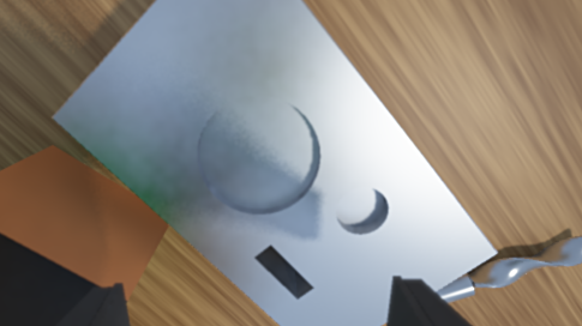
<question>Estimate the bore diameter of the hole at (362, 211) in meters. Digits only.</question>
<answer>0.016</answer>
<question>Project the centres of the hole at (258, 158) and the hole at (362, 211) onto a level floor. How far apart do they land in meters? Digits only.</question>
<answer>0.035</answer>
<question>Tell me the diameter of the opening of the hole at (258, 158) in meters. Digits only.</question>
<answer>0.035</answer>
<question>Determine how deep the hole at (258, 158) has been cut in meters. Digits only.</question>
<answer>0.004</answer>
